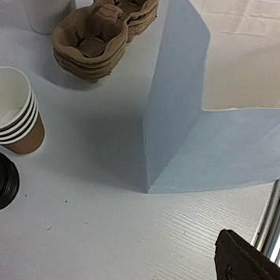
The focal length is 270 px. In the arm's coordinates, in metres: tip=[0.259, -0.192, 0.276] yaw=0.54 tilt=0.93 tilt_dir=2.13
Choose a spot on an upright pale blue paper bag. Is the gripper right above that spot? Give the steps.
Upright pale blue paper bag: pixel (238, 117)
Spot straight below the gripper: (112, 245)
Offset right in the picture ≈ 0.076 m
Offset up in the picture ≈ 0.066 m
Picture right, in the arm's axes = (cos(yaw), sin(yaw)) = (cos(0.54), sin(0.54)) = (0.858, 0.514)
Picture up, in the arm's axes = (-sin(yaw), cos(yaw)) = (-0.514, 0.858)
Move = offset right × picture right + offset up × picture up = 0.076 × (0.858, 0.514) + 0.066 × (-0.514, 0.858) = (0.031, 0.096) m
Target = tip + move = (0.259, -0.192) + (0.031, 0.096) = (0.290, -0.096) m
Length of the move = √(0.031² + 0.096²) = 0.101 m
Lined up (within 0.02 m)? 0.101 ≥ 0.02, so no
